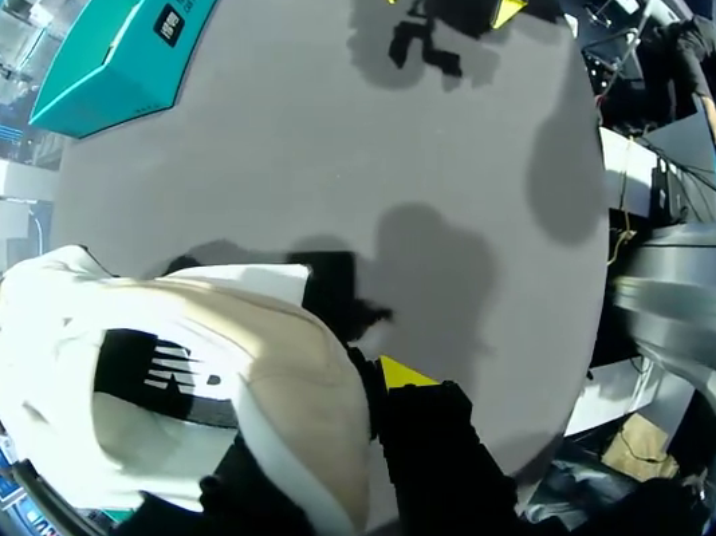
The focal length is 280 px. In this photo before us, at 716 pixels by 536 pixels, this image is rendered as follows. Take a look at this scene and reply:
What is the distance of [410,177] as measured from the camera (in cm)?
28.2

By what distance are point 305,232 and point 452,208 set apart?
15.7cm

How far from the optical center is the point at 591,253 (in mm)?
275

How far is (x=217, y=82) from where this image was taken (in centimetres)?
28.3

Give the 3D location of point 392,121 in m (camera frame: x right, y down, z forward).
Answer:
(0.036, -0.159, 0.278)

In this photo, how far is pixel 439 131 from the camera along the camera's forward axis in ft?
0.907

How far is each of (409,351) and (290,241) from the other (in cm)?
17.4

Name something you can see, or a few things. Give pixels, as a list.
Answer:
- cream-white shoe [150, 390]

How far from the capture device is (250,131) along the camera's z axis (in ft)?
0.940

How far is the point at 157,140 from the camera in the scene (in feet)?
0.959

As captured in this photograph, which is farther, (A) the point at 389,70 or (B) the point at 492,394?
(B) the point at 492,394

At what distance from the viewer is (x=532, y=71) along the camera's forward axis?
259 millimetres

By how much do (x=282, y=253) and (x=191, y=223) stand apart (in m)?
0.127

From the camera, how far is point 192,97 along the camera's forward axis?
0.286 meters

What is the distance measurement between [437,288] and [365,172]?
144 millimetres

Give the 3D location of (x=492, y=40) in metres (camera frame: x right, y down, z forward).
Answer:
(0.180, -0.306, 0.258)
